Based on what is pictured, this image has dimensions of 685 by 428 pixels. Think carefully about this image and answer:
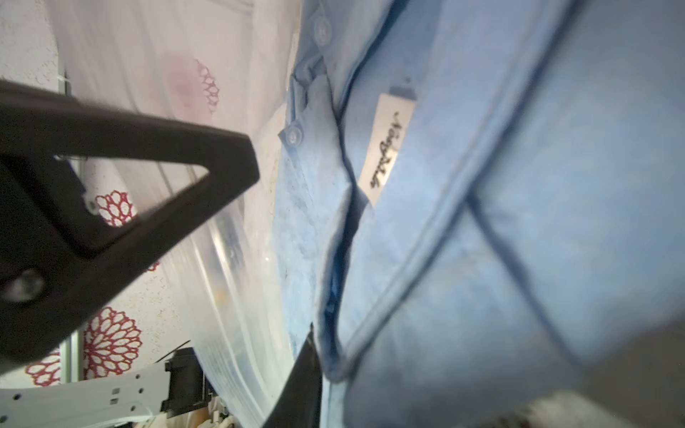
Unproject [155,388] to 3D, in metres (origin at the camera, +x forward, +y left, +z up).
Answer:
(0.344, 0.265, -0.241)

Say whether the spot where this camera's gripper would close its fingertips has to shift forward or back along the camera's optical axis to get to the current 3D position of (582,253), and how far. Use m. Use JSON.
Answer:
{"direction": "back", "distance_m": 0.050}

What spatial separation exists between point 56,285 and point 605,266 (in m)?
0.129

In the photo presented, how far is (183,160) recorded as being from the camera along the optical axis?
0.247 ft

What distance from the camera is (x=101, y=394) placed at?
0.316 metres

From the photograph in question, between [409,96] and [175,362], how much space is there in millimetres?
480

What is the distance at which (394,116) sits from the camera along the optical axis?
7.3 centimetres

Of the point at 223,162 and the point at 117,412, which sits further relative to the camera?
the point at 117,412

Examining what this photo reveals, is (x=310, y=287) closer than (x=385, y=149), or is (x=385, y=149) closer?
(x=385, y=149)

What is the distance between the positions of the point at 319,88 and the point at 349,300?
9.4 cm

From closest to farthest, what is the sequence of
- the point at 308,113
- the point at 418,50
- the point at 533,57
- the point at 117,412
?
1. the point at 533,57
2. the point at 418,50
3. the point at 308,113
4. the point at 117,412

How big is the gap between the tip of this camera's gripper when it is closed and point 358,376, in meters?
0.014

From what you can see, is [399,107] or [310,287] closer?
[399,107]

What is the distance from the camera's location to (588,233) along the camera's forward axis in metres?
0.044

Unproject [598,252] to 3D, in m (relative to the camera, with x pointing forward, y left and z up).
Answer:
(0.043, -0.047, -0.007)

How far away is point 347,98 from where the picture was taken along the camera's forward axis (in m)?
0.105

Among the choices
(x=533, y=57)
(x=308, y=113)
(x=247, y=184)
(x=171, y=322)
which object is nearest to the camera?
(x=533, y=57)

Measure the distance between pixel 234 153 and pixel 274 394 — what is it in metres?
0.241

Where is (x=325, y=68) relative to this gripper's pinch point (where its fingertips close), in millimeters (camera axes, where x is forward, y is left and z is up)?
(25, 7, 116)

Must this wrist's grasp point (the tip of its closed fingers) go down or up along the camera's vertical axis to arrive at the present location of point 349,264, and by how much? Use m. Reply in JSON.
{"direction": "up", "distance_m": 0.030}

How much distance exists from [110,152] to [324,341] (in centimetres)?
8.6

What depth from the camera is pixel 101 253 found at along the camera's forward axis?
73 millimetres

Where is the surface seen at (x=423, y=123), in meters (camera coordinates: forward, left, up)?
(0.062, -0.022, 0.021)

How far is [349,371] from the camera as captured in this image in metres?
0.084

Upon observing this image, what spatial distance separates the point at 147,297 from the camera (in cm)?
64.4

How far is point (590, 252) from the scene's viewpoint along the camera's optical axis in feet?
0.145

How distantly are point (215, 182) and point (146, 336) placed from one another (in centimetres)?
81.9
